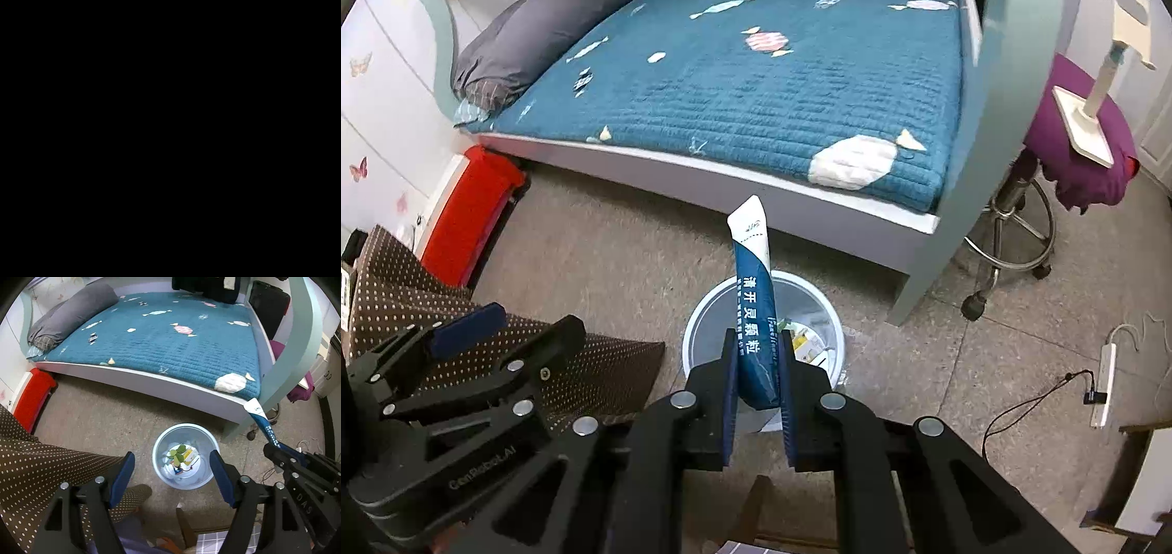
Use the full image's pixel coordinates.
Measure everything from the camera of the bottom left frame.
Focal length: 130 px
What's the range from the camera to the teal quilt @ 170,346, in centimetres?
about 43.2 centimetres
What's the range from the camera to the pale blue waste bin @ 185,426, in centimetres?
about 50.1 centimetres
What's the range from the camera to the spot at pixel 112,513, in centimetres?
about 21.8 centimetres
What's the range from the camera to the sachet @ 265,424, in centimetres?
about 13.3 centimetres
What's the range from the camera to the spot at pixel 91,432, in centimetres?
about 77.0 centimetres
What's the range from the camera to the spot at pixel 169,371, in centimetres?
about 39.7 centimetres
